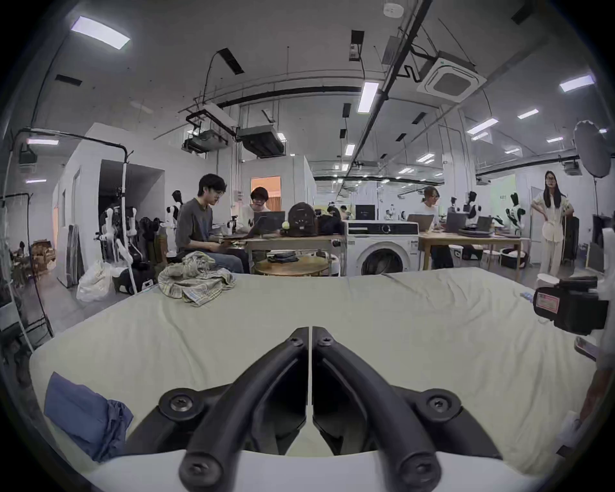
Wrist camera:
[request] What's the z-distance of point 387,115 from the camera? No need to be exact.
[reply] 538 cm
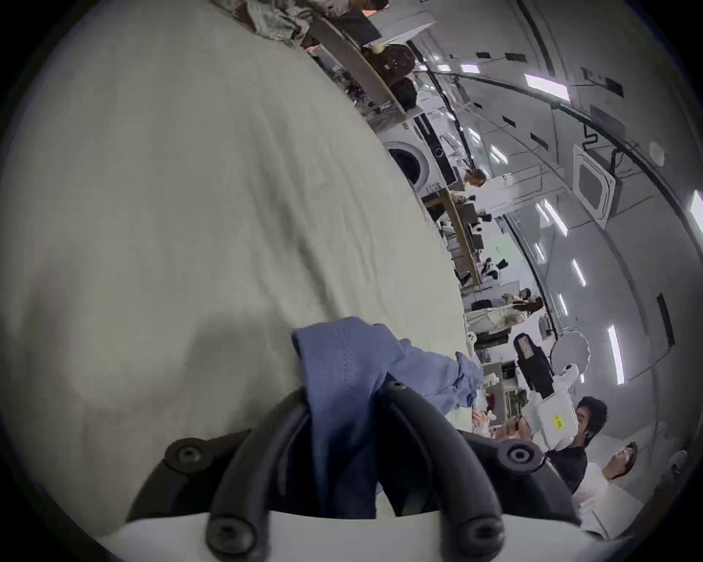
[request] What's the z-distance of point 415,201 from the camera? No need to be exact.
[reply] 79 cm
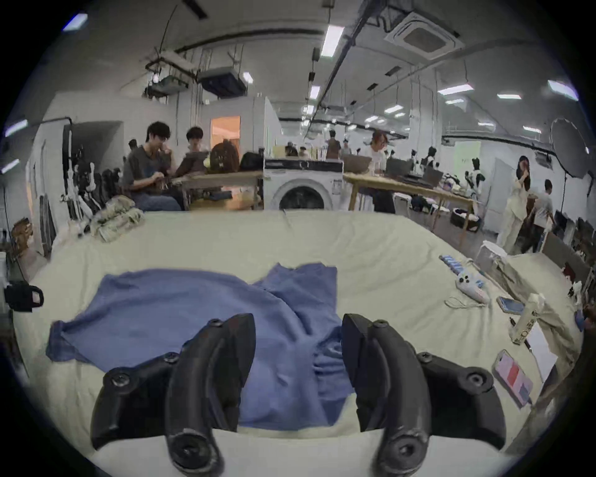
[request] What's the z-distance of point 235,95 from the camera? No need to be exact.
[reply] 430 cm
